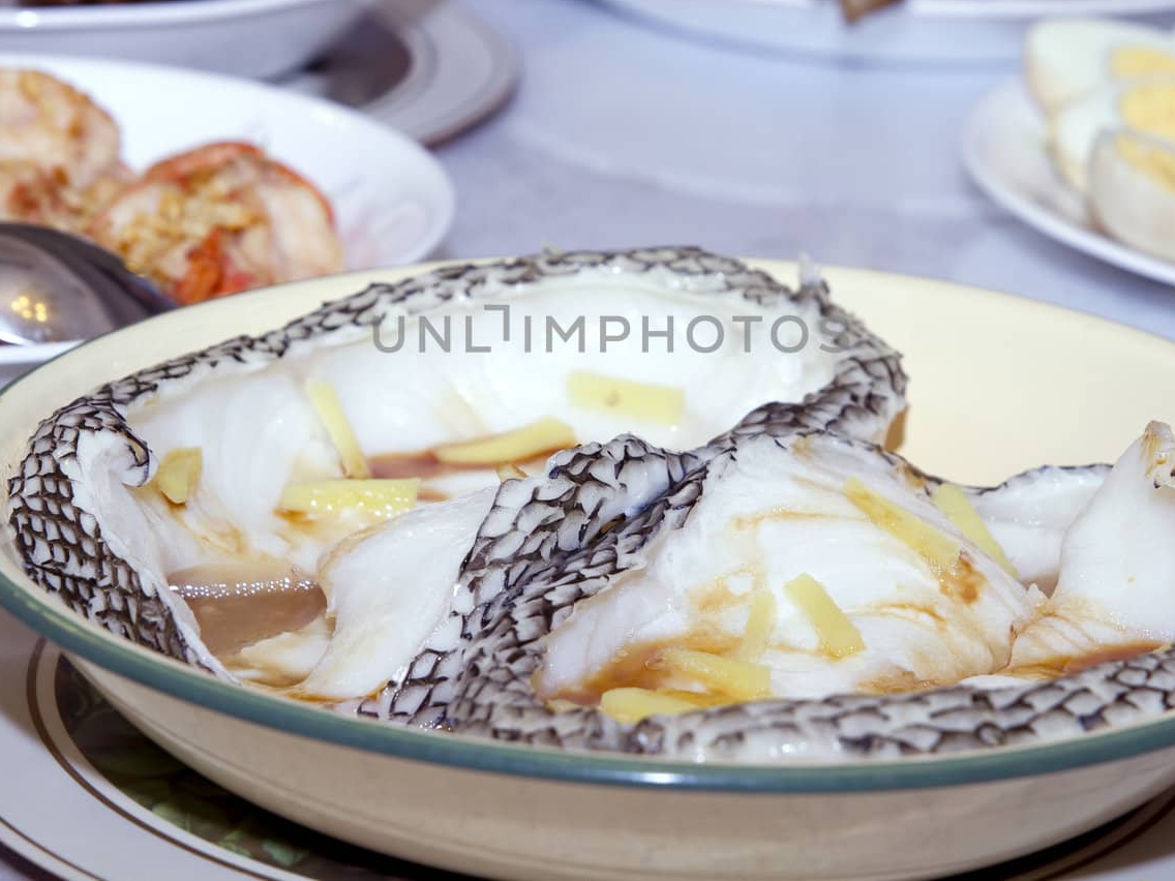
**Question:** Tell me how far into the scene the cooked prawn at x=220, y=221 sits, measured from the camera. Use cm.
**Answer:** Estimated at 62.0 cm.

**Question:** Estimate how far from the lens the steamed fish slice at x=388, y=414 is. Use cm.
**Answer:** It's about 50.4 cm away.

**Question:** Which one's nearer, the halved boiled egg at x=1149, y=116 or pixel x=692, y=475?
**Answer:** Pixel x=692, y=475 is nearer the lens.

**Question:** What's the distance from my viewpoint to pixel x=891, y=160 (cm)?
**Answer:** That's 78.0 cm.

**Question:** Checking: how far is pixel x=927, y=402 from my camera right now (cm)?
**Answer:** Roughly 53.2 cm from the viewpoint.

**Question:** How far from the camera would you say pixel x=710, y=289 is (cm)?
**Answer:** Estimated at 51.5 cm.

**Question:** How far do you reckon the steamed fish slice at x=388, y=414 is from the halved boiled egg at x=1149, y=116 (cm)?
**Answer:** I get 32.7 cm.

